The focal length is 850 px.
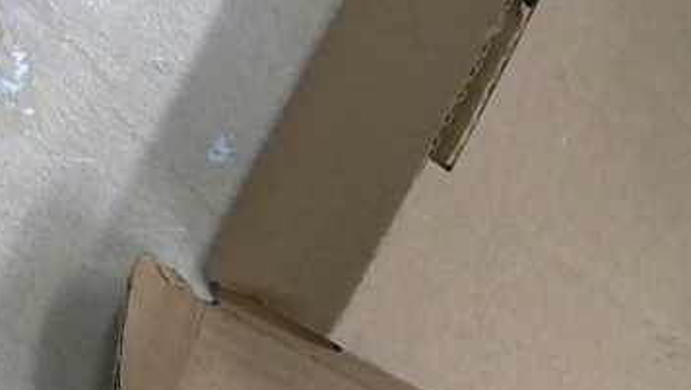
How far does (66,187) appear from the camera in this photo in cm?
15.2

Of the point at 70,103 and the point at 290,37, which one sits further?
the point at 290,37

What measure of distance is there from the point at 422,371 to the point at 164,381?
5.7cm

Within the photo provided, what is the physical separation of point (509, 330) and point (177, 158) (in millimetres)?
69

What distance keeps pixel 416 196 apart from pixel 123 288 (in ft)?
0.210

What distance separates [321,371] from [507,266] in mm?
58

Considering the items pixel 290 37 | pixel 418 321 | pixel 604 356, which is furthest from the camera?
pixel 290 37

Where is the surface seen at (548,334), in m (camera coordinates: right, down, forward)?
(0.032, 0.023, 0.143)

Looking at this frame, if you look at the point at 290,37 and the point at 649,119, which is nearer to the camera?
the point at 649,119

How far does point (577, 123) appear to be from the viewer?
0.142 m

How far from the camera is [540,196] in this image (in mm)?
139

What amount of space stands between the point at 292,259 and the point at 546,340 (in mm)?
43

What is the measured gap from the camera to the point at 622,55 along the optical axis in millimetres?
145

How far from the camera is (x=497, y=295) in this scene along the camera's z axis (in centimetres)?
13.7

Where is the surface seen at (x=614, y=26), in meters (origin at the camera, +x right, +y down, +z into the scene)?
(0.040, -0.026, 0.143)

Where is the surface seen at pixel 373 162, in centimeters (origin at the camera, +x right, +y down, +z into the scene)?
(0.4, -0.5, 13.7)

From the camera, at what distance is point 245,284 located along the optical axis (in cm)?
14.8

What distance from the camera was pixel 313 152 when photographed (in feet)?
0.503

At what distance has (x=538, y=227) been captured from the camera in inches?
5.51

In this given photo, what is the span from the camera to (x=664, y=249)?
0.156 metres

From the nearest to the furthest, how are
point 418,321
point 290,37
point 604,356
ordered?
point 418,321 < point 604,356 < point 290,37
